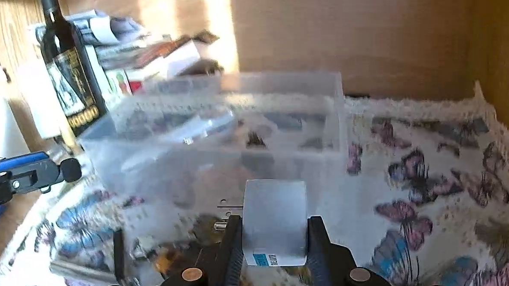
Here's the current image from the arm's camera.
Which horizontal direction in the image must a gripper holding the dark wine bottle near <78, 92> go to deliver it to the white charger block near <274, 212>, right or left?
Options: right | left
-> right
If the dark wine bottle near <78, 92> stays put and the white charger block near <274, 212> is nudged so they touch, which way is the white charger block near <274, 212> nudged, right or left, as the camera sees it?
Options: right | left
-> left
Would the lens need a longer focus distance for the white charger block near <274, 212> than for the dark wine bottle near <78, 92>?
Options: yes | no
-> no
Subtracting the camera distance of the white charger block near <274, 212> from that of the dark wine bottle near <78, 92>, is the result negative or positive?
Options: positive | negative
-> positive
